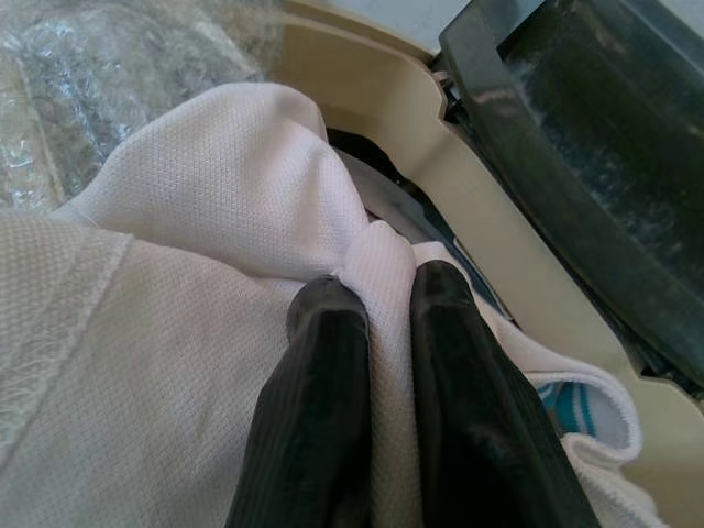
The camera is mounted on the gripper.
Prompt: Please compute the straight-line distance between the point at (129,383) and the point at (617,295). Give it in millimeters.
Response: Roughly 370 millimeters.

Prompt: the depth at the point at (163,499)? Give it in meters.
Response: Roughly 0.068 meters.

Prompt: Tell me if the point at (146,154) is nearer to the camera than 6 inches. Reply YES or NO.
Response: YES.

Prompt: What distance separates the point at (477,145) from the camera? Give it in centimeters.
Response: Roughly 42.2 centimeters.

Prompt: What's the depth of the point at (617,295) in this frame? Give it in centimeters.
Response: Roughly 34.9 centimeters.

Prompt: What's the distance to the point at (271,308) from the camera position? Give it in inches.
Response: Roughly 3.8 inches.

